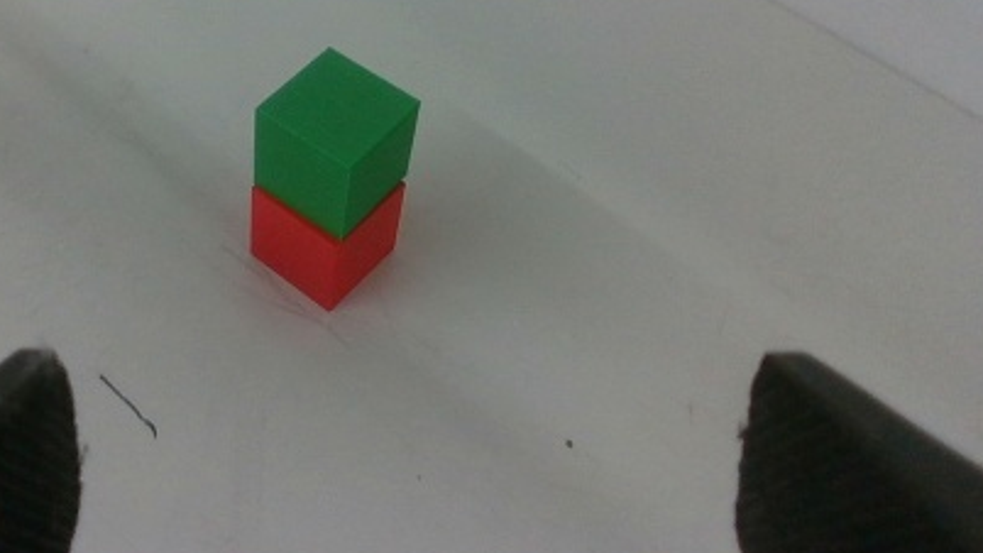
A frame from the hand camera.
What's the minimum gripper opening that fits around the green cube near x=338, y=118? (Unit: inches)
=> My estimate is 2.7 in.
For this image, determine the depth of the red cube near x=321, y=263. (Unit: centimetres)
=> 48.8 cm.
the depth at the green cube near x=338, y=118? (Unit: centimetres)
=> 45.3 cm or so.
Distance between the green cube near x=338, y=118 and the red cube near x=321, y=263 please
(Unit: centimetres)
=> Straight line: 7.3 cm.
